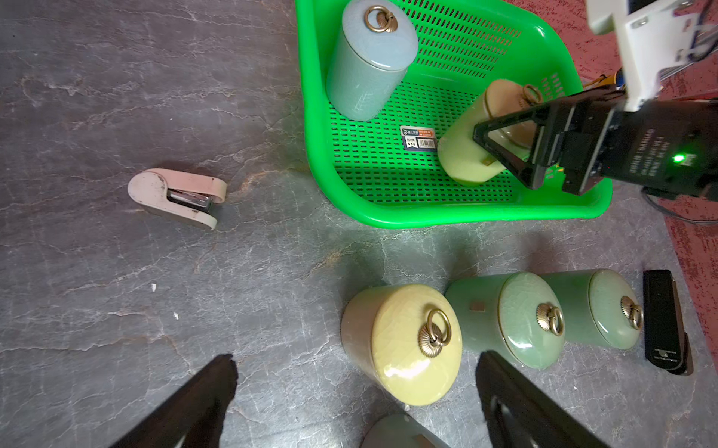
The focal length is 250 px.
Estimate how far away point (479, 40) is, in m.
0.344
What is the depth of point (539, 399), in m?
0.069
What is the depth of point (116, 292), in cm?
20.3
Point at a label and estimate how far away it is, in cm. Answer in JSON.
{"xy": [417, 137], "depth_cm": 34.3}
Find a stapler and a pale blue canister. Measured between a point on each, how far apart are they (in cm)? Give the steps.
Stapler: at (178, 195), depth ≈ 21.4 cm
Pale blue canister: at (377, 42), depth ≈ 23.3 cm
Gap across the image ≈ 21.7 cm
Depth gap = 23.3 - 21.4 = 1.9 cm
Total distance = √(gap across the image² + depth gap²) = √(21.7² + 1.9²) = 21.8 cm
